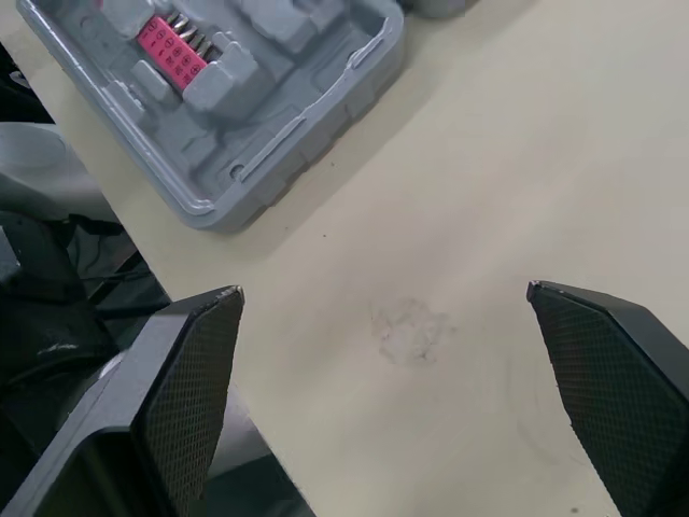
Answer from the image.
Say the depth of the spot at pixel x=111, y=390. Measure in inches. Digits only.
2.3
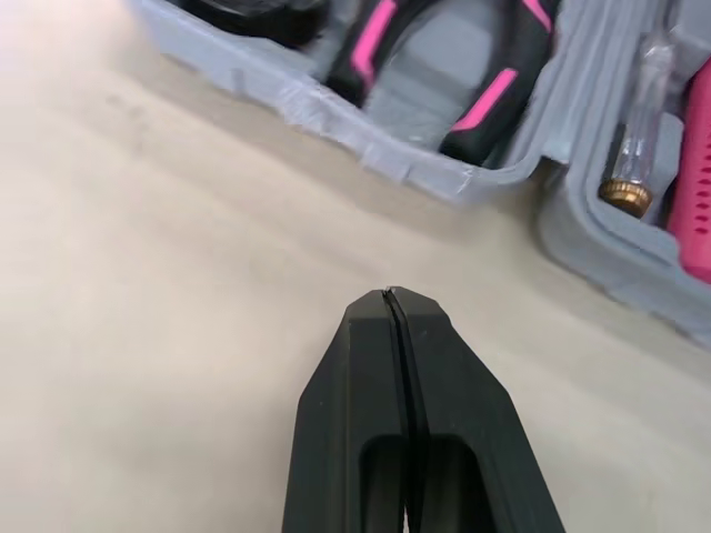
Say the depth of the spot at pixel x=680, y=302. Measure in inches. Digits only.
4.3
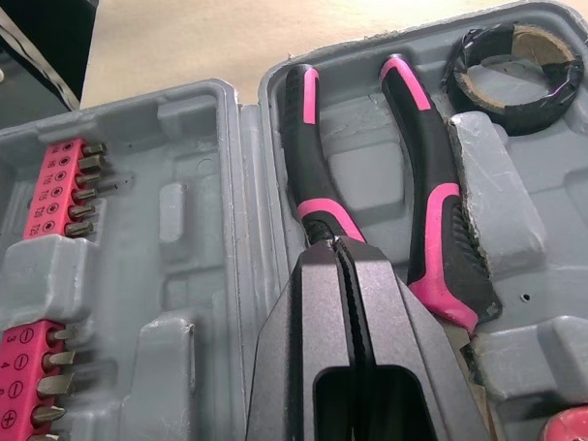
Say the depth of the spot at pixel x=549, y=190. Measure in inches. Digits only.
4.2
